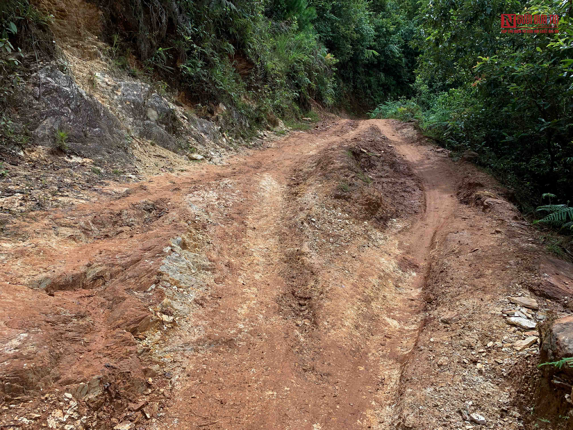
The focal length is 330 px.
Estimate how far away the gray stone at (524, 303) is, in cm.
354.3
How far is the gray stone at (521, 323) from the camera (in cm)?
330.3
